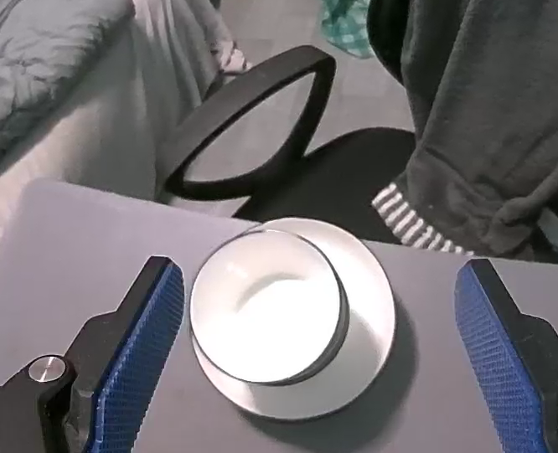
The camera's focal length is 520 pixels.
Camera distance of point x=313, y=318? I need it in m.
0.335 meters.

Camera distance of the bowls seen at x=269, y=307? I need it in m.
0.352 meters.

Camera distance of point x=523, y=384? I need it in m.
0.078 meters.

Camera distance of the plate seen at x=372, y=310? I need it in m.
0.390 meters.

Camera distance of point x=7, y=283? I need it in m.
0.522 meters.

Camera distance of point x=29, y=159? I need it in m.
0.886 meters.

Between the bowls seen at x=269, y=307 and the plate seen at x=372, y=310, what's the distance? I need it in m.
0.087 meters.

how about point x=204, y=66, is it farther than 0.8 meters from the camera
Yep.

